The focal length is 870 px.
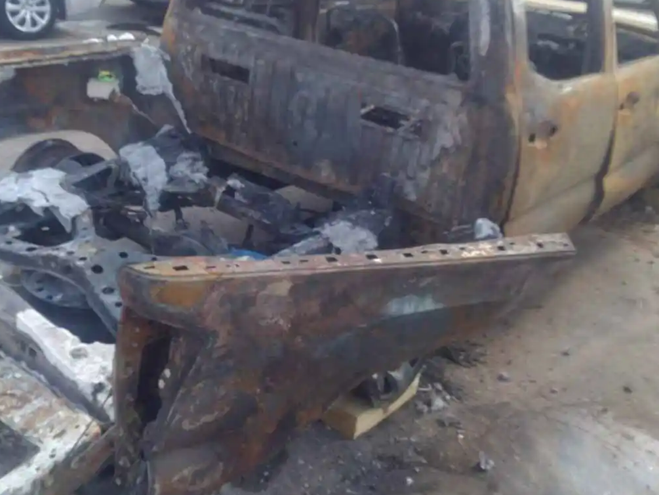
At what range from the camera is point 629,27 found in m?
4.99

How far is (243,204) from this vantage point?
3738mm

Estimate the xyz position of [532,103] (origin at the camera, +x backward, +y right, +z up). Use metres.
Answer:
(-3.34, 0.76, 0.54)

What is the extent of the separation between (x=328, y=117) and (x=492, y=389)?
4.51 feet

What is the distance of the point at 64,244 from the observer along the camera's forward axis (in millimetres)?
3303

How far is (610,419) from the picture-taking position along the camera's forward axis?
12.4 ft

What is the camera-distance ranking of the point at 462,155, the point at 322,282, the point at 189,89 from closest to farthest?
the point at 322,282 < the point at 462,155 < the point at 189,89

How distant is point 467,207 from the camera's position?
11.1ft

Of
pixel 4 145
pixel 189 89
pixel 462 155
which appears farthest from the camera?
pixel 4 145

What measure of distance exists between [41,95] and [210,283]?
6.94 ft

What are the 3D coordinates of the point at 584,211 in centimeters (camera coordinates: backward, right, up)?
(-426, 121, 17)

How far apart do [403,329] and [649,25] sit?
3.04m

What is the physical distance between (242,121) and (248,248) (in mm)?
594

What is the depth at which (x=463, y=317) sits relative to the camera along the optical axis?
278 cm

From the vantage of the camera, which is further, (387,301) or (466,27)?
(466,27)

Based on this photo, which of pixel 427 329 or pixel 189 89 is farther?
pixel 189 89

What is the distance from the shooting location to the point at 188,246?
137 inches

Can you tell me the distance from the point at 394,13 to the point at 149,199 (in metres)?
1.88

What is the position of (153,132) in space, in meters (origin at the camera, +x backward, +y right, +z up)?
(-4.22, -0.86, 0.56)

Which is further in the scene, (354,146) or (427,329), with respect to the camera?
(354,146)

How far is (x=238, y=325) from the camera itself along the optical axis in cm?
225

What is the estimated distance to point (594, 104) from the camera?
3.82 meters

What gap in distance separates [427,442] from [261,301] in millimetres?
1444
